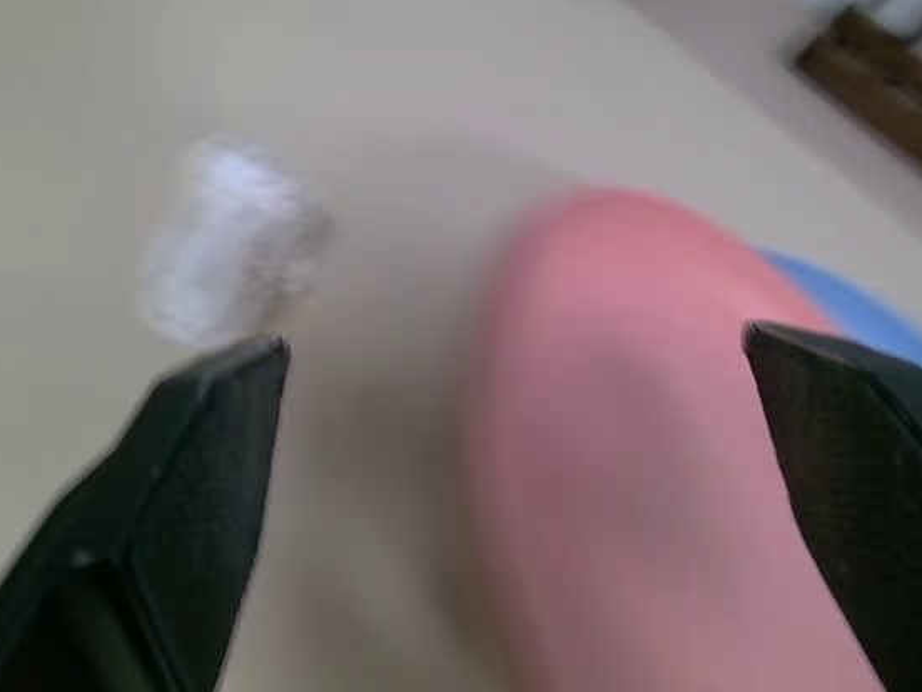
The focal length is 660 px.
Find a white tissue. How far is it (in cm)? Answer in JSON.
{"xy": [231, 259], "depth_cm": 17.2}
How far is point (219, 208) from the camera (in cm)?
17.7
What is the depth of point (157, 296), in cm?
16.6
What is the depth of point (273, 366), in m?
0.09
